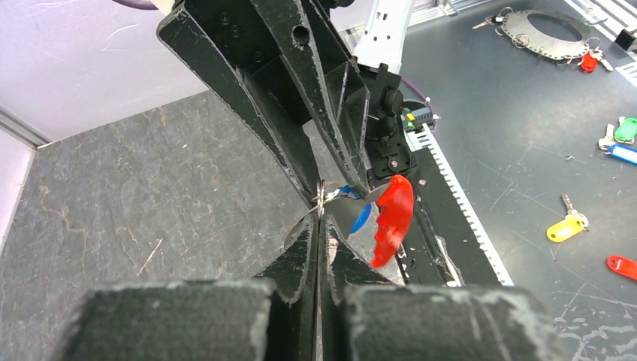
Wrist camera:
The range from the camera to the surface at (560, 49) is 23.3 inches.
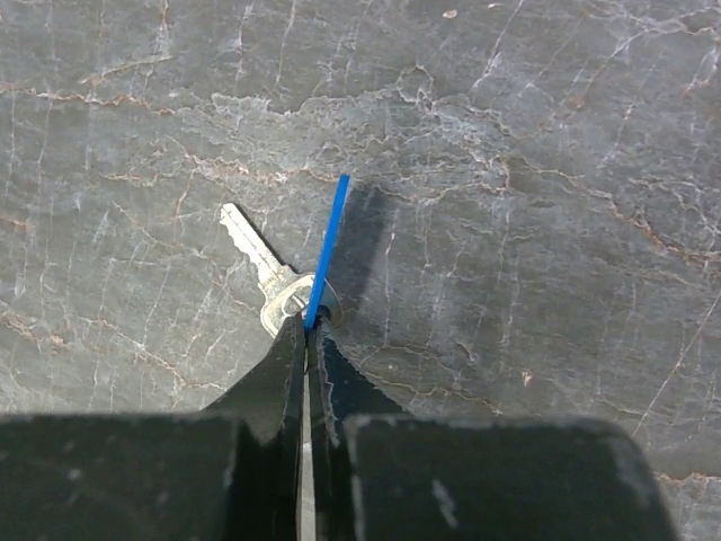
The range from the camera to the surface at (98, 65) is 6.3 inches.
